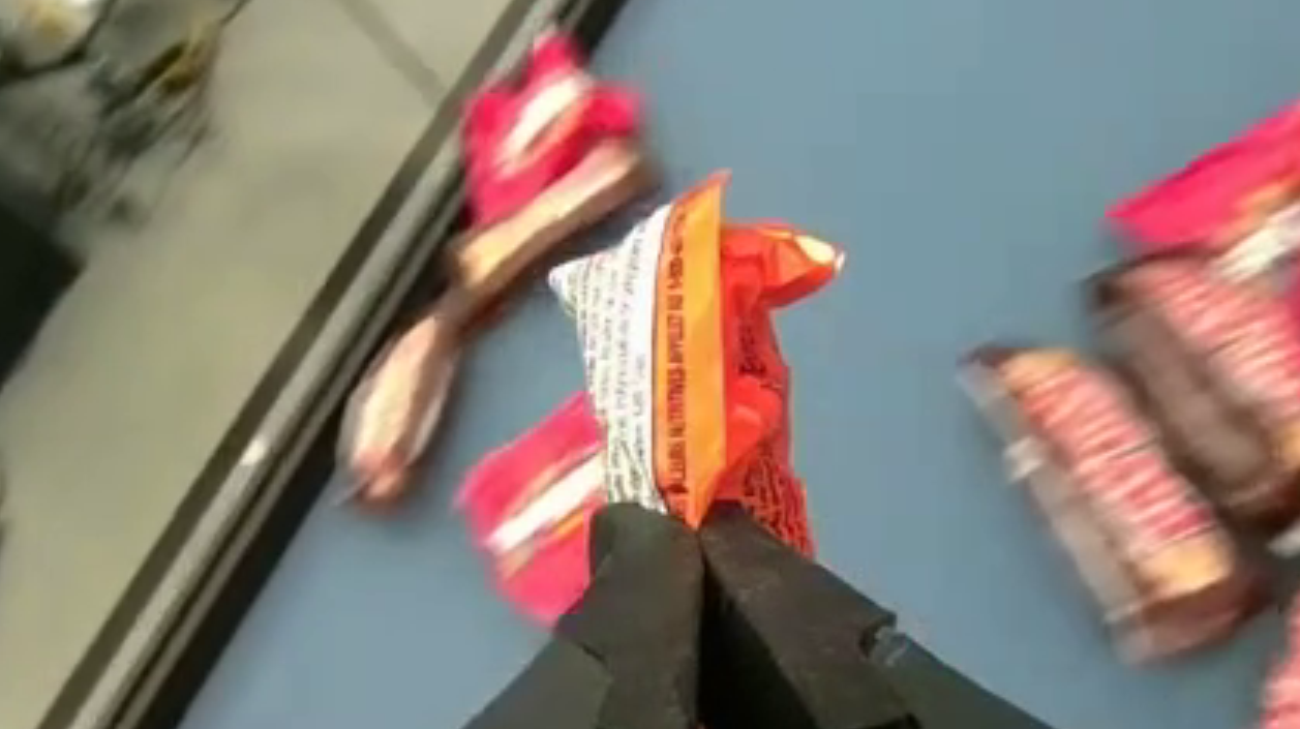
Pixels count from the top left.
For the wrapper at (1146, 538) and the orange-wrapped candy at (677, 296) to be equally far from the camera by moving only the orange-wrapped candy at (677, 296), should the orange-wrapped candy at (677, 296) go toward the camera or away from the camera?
away from the camera
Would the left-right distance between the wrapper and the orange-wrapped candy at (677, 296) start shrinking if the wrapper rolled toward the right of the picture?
no
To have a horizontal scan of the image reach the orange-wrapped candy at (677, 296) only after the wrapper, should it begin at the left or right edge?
right
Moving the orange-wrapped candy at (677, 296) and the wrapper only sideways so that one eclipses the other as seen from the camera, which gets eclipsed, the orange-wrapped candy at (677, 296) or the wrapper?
the wrapper
